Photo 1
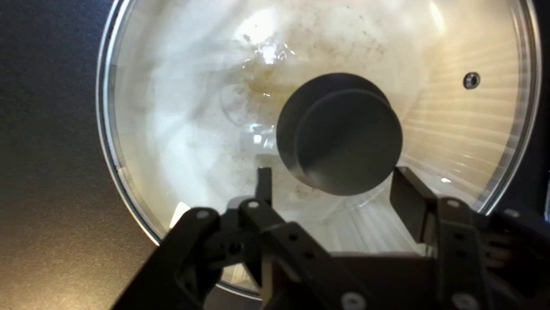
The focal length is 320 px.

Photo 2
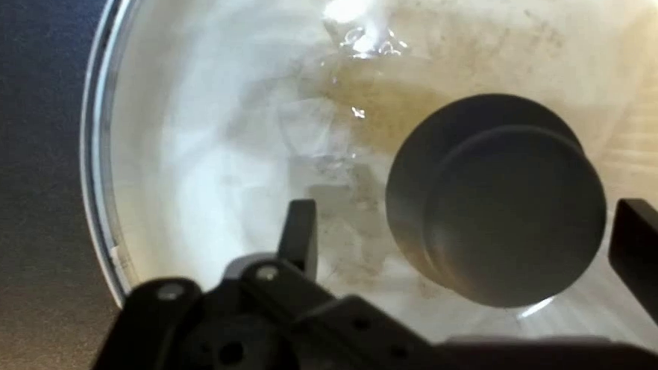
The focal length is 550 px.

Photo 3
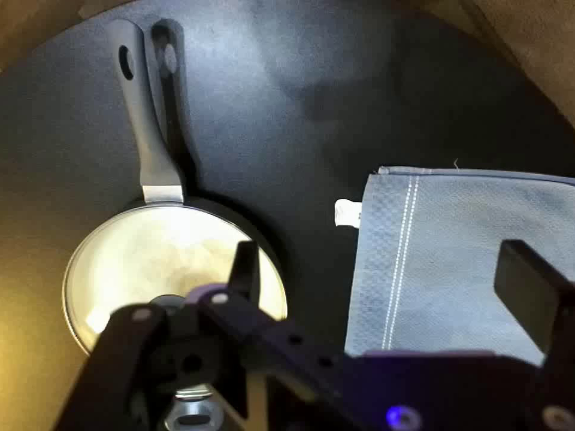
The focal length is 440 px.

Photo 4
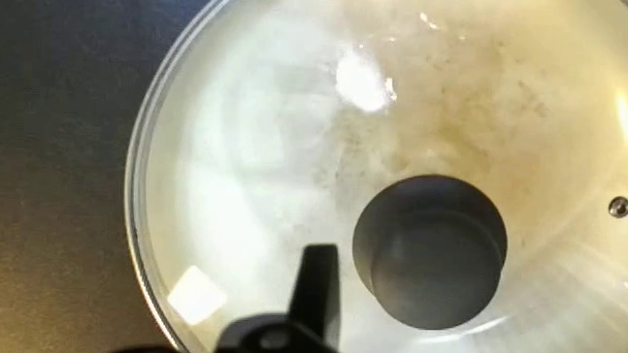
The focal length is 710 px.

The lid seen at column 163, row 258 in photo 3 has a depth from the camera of 58.3 centimetres.
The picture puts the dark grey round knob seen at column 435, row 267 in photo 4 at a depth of 26.7 centimetres.
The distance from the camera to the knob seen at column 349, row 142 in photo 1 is 14.8 centimetres.
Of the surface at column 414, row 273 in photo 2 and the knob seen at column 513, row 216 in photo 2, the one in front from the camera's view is the knob seen at column 513, row 216 in photo 2.
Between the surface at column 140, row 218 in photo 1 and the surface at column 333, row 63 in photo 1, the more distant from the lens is the surface at column 333, row 63 in photo 1.
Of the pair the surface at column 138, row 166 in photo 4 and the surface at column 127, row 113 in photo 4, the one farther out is the surface at column 127, row 113 in photo 4.
